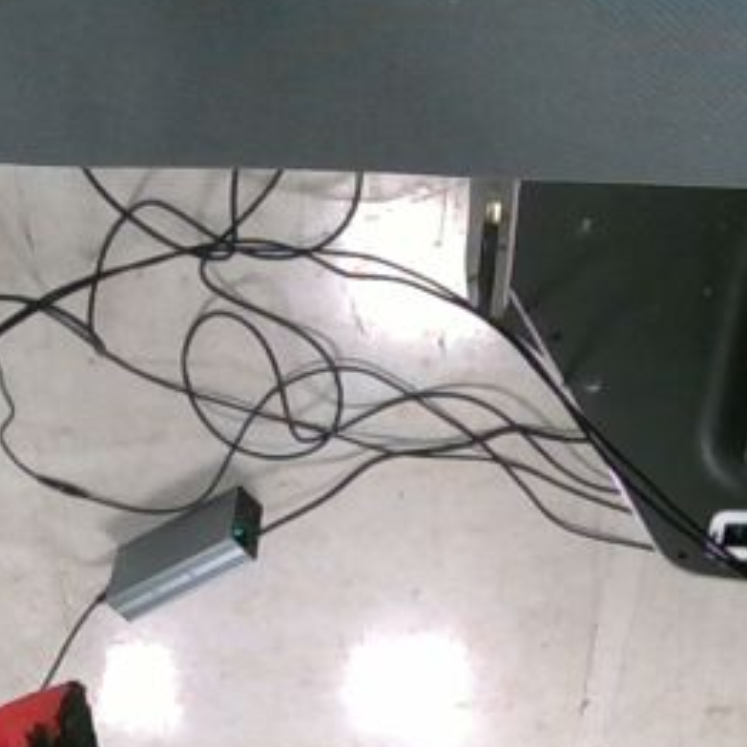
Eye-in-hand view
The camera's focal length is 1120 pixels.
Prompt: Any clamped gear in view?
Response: No.

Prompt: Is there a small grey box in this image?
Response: Yes.

